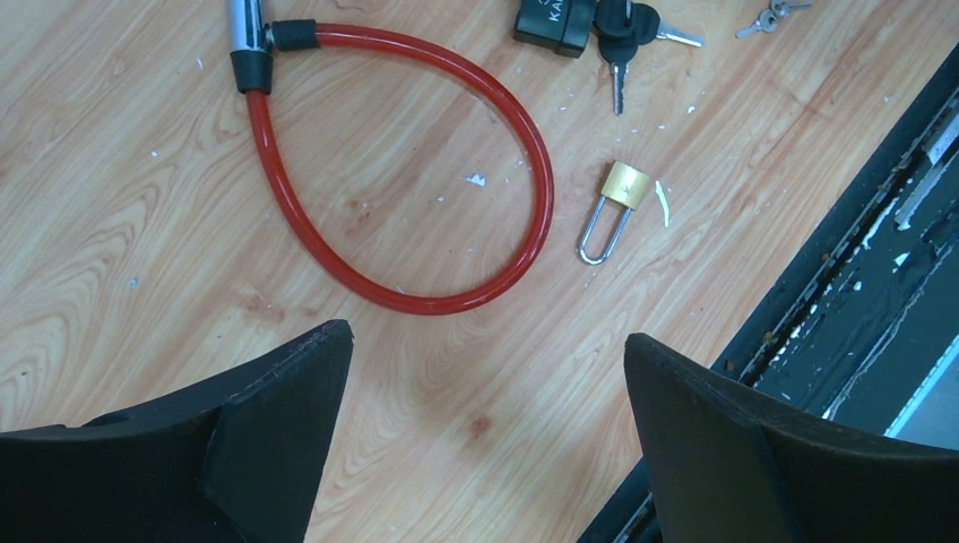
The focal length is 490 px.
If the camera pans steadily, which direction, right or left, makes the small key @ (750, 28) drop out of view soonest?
Left

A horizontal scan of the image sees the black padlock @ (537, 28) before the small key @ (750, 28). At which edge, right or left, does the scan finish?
Right

